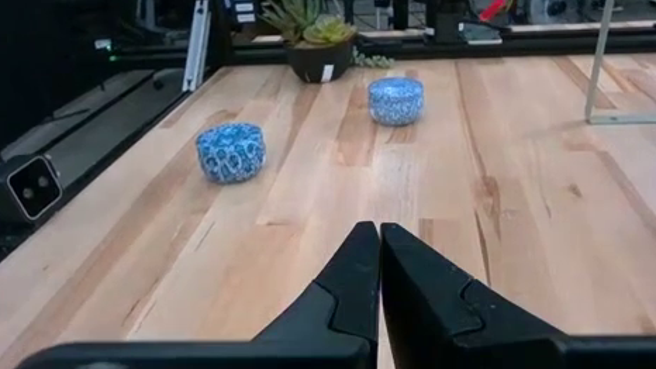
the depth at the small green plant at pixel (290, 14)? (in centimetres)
65.2 cm

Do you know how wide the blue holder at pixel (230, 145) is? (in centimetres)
5.8 cm

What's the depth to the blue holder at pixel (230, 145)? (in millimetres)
410 mm

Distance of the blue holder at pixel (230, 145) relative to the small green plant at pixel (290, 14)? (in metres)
0.314 m

